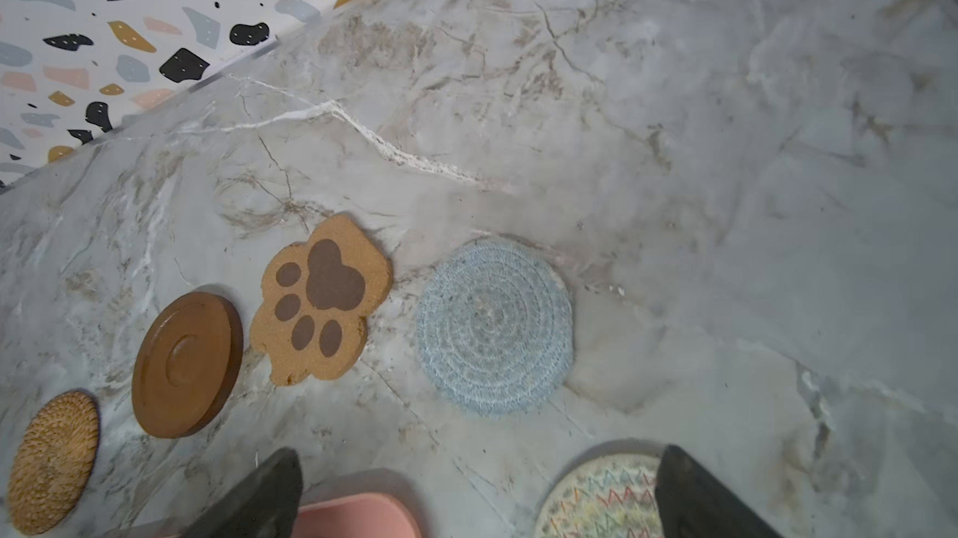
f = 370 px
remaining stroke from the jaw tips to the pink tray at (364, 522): 7 cm.
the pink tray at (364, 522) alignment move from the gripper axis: Left by 7 cm; down by 15 cm.
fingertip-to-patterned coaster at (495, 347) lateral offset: Right by 1 cm.
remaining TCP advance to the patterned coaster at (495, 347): 12 cm.
